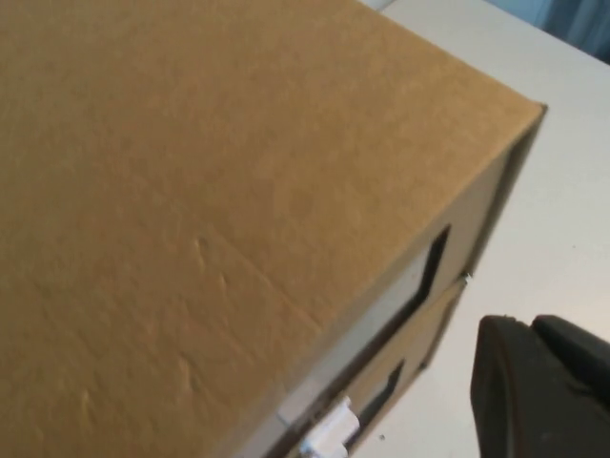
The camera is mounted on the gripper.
**Question:** Which of the spot at (449, 379) and the spot at (537, 217) is the camera farther from?
A. the spot at (537, 217)
B. the spot at (449, 379)
**Answer:** A

**Question:** Which of these two is further from the camera: the spot at (496, 405), the spot at (574, 276)?
A. the spot at (496, 405)
B. the spot at (574, 276)
**Answer:** B

**Question:** I'm trying to tell which is farther from the camera, the spot at (454, 16) or the spot at (599, 132).
A. the spot at (599, 132)
B. the spot at (454, 16)
**Answer:** B

**Question:** Give the 3D distance separating the spot at (599, 132) and the spot at (454, 16).
A. 11.3 cm
B. 22.5 cm
**Answer:** B

**Question:** What's the length of the vector from the spot at (537, 217) to the spot at (444, 389)?
A. 9.5 cm
B. 19.8 cm
**Answer:** B

**Question:** What distance is the spot at (444, 389) from the camera at?
A. 45.5 cm
B. 29.7 cm
**Answer:** A

